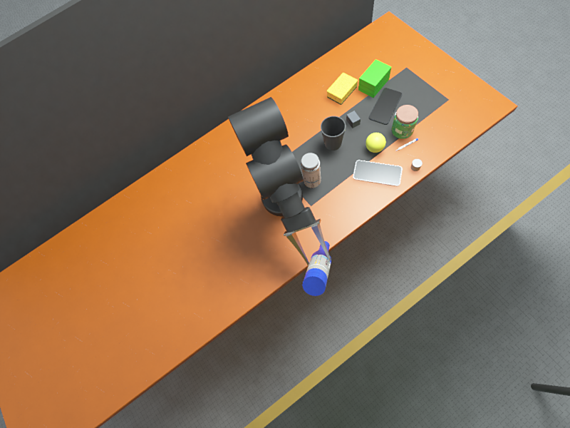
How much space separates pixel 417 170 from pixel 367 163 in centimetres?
17.1

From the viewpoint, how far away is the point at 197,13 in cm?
111.9

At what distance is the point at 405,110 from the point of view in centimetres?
120.1

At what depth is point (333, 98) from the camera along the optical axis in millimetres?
1359

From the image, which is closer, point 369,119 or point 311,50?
point 369,119

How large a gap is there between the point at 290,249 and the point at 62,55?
85.2 centimetres

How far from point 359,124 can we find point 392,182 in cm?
26.5

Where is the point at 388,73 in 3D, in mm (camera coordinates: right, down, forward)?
(387, -523, 1338)

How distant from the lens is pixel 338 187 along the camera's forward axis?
123.8 cm

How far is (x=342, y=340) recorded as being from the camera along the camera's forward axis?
5.360 feet

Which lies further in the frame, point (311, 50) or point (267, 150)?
point (311, 50)

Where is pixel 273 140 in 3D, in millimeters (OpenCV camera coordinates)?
(-28, -182, 893)

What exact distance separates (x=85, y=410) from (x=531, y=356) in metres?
1.697

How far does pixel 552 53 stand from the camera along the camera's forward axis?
2.065 m

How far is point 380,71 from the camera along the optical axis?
1318 mm

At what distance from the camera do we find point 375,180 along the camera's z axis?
4.005 feet

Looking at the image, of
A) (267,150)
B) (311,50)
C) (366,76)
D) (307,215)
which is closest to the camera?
(267,150)

